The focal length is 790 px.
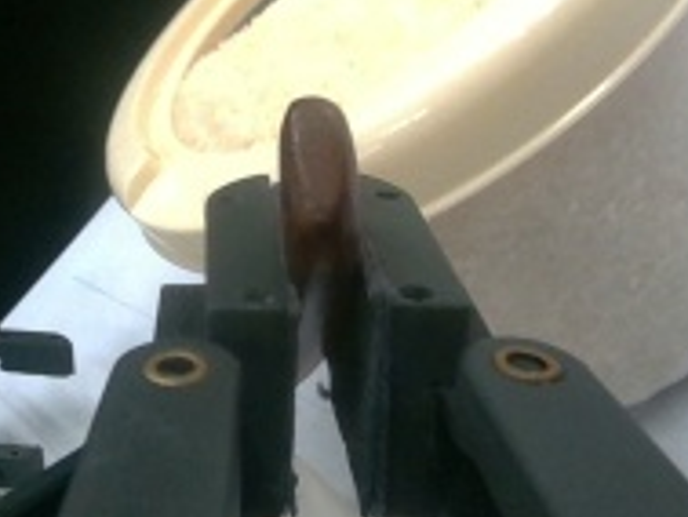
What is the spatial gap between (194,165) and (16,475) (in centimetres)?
20.6

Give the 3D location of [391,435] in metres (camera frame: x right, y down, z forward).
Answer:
(0.004, 0.017, 0.082)

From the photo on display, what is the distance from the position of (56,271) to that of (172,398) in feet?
1.855

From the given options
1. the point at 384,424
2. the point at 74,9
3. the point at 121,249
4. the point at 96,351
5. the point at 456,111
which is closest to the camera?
the point at 384,424

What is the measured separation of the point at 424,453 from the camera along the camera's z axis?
0.273ft

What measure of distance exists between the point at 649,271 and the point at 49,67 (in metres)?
1.183

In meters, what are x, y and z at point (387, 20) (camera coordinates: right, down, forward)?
(0.013, -0.076, 0.252)

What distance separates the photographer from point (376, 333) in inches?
3.13

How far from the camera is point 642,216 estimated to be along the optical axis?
20.6 cm

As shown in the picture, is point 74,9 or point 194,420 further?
point 74,9

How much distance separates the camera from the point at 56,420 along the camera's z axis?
45.6cm

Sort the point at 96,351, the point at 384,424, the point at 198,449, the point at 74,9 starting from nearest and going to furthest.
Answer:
the point at 198,449 → the point at 384,424 → the point at 96,351 → the point at 74,9

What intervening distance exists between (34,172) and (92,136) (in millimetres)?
117

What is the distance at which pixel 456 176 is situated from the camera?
0.562 feet

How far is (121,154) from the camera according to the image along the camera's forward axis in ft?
0.798

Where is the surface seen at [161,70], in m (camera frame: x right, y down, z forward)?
(-0.067, -0.069, 0.281)

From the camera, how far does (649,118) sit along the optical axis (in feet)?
0.636

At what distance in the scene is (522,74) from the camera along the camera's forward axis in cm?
16.5

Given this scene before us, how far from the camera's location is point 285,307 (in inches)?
3.13

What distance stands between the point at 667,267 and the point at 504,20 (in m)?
0.085

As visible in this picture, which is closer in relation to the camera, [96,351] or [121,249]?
[96,351]

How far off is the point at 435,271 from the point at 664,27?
0.115m
